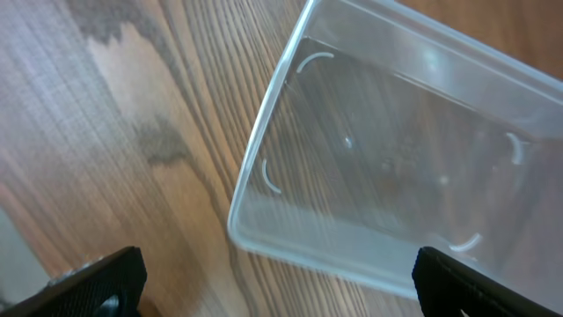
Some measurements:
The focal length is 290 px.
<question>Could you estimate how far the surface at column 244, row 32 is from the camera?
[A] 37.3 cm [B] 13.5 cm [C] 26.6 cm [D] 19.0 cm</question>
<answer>C</answer>
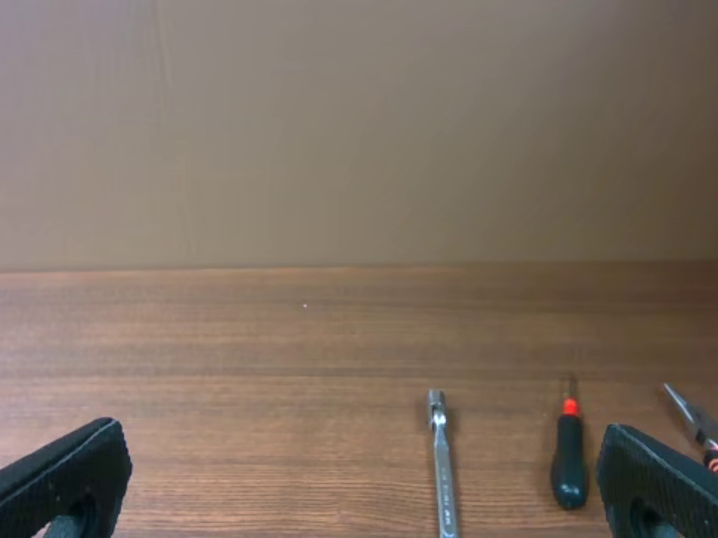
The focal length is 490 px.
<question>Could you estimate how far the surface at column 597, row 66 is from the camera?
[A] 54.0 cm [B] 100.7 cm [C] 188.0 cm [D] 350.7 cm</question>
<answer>A</answer>
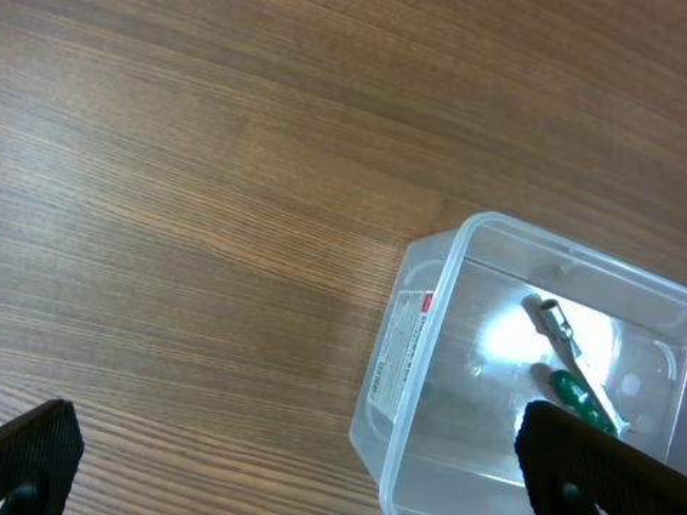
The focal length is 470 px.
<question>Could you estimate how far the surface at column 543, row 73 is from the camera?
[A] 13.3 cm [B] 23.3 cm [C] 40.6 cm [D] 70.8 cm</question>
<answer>C</answer>
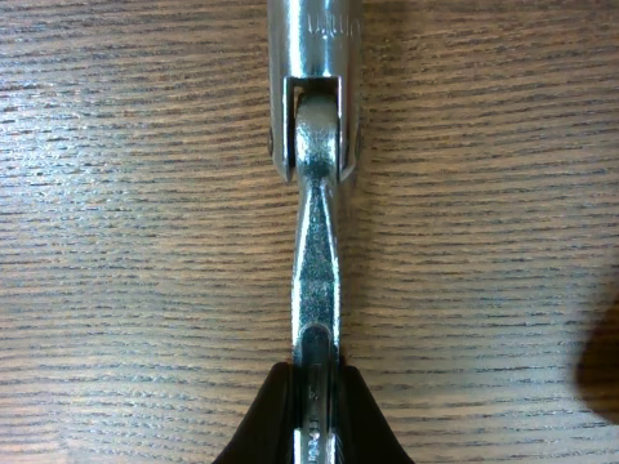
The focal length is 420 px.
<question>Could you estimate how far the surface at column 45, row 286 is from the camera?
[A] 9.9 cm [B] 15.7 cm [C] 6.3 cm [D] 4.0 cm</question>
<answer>A</answer>
